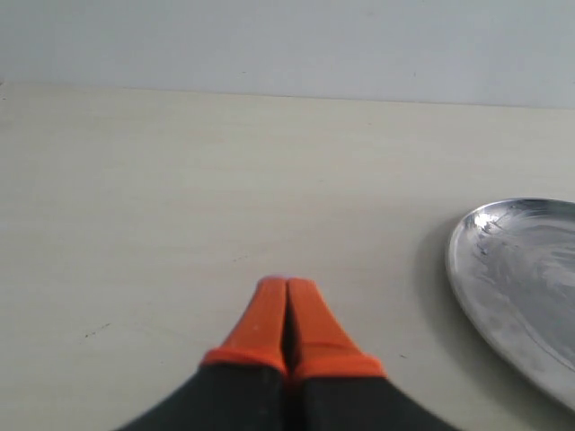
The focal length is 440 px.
### Order pixel x=537, y=184 and pixel x=40, y=242 by distance to the camera: which is closest?
pixel x=40, y=242

### Could you estimate how far pixel x=358, y=346 is from the camera? Answer in cm. Leave out the unit.
31.2

### How far back from the lens is pixel x=358, y=191? Answer in cm. Leave out the unit.
46.7

### Is pixel x=236, y=397 nearer the camera than pixel x=16, y=212, or is it the reverse?
pixel x=236, y=397

### What's the depth of pixel x=384, y=347 in this frame? Answer in cm. Leave out the unit.
31.2

